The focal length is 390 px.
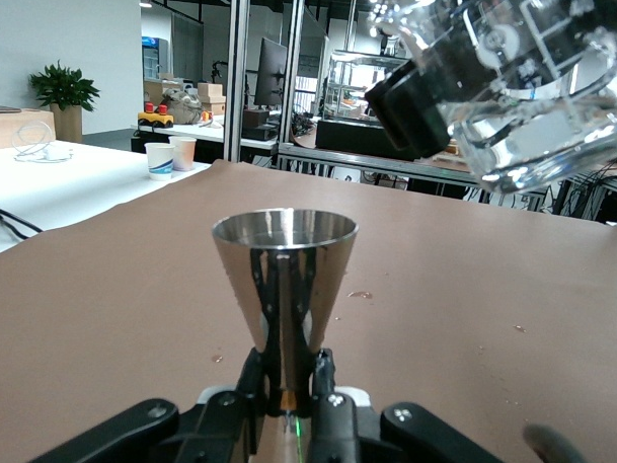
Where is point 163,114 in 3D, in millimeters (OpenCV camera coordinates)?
(-689, -554, 1877)

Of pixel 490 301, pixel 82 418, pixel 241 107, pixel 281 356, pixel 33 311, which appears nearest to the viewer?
pixel 281 356

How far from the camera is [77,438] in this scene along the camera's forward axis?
9.9cm

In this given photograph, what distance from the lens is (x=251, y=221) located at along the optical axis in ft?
0.468

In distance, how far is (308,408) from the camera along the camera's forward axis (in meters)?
0.137

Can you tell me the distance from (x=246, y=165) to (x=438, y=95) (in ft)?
3.473

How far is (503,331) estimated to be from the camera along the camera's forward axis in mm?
479

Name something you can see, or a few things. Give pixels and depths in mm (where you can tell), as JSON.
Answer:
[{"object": "steel cup", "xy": [284, 293], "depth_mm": 113}, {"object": "beaker", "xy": [524, 80]}]

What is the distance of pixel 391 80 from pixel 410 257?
19.31 inches

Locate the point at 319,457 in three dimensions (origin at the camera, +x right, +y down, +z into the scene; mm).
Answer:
(2, 50, 86)

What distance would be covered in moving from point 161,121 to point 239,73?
2.911ft

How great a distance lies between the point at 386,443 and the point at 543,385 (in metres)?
0.371

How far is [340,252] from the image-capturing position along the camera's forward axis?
11.6 centimetres

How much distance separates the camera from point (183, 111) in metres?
2.015

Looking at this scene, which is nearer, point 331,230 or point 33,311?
point 331,230

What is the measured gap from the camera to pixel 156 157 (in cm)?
97.8

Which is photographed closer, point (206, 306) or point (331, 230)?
point (331, 230)

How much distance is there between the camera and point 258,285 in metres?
0.113
